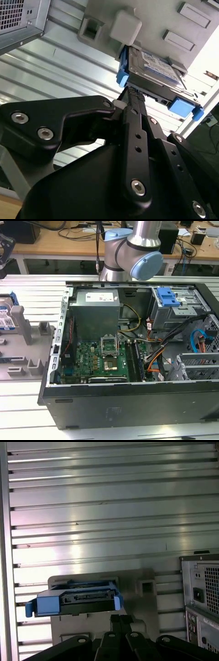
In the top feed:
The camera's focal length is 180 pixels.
Camera distance of the disk at pixel x=155, y=68?
(A) 25 centimeters
(B) 52 centimeters
Answer: A
depth from camera for the point at x=100, y=110
(A) 3 centimeters
(B) 5 centimeters
(C) 7 centimeters
(D) 10 centimeters
Answer: D
How far apart, point to point, are the disk at pixel x=155, y=68 and the point at x=34, y=48?
(A) 17 centimeters
(B) 25 centimeters
Answer: B
Depth to the point at x=4, y=90, please.
(A) 127 centimeters
(B) 42 centimeters
(C) 73 centimeters
(D) 24 centimeters
Answer: B
Compare the depth of the point at x=114, y=35 and the point at x=86, y=69. Which is farther?
(A) the point at x=86, y=69
(B) the point at x=114, y=35
Answer: A
If you measured straight from the point at x=210, y=78 to the point at x=4, y=90 with a ruler, what would you get?
(A) 68 centimeters
(B) 45 centimeters
(C) 157 centimeters
(D) 104 centimeters
Answer: B
Find the distance between the point at x=34, y=48 and the camera.
(A) 168 centimeters
(B) 36 centimeters
(C) 78 centimeters
Answer: B
At what distance from the camera does the point at x=192, y=58 appear?
(A) 71 centimeters
(B) 33 centimeters
Answer: B
